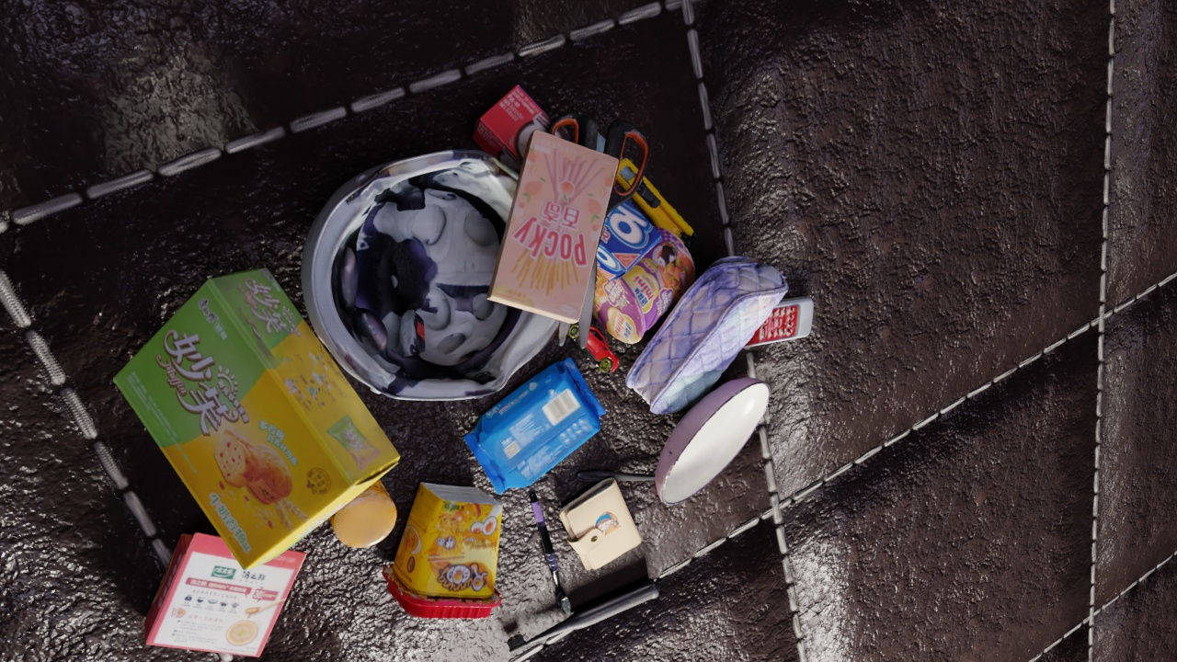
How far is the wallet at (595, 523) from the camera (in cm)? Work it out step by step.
Edge pixels: (584, 492), (614, 560)
Real size: about 9.3 cm
Apparent size = sqrt((614 - 584)^2 + (560 - 492)^2) = 74 px
Focal length: about 840 px
Depth = focal length * real size / apparent size = 840 * 9.3 / 74 = 105.6 cm
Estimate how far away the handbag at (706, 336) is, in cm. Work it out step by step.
Edge pixels: (772, 266), (651, 412)
Real size: about 21.6 cm
Apparent size = sqrt((772 - 651)^2 + (412 - 266)^2) = 190 px
Depth = focal length * real size / apparent size = 840 * 21.6 / 190 = 95.5 cm
